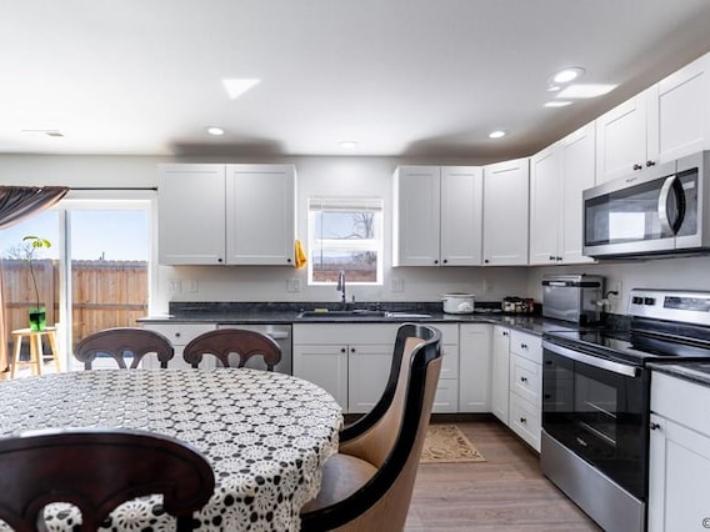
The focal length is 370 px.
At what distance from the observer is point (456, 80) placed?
2.22 metres

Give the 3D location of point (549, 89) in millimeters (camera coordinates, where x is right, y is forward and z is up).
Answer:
(1229, 2337, 1118)

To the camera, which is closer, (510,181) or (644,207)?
(644,207)

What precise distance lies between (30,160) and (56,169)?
26 cm

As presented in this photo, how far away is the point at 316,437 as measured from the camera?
3.42ft

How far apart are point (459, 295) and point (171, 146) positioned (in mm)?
2968

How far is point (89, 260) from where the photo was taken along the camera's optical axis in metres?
3.66

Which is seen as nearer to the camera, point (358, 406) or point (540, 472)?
point (540, 472)

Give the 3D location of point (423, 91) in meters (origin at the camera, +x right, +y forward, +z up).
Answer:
(0.44, 2.36, 1.11)

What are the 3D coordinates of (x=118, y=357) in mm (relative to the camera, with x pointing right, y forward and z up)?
(-1196, 1870, -464)

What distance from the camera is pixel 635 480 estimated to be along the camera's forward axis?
157cm

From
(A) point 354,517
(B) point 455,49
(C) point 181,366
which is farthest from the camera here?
(C) point 181,366

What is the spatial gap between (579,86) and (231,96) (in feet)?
7.25

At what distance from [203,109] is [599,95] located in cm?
268

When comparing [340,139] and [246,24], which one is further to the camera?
[340,139]

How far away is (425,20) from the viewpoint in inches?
67.0

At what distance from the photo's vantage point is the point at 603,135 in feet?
7.50

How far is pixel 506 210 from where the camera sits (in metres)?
3.23

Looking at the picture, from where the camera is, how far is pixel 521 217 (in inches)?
124

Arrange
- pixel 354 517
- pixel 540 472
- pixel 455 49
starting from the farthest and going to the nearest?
1. pixel 540 472
2. pixel 455 49
3. pixel 354 517

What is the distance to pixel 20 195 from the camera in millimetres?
3415

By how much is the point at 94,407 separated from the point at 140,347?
0.65 m

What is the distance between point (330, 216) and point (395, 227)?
680 millimetres
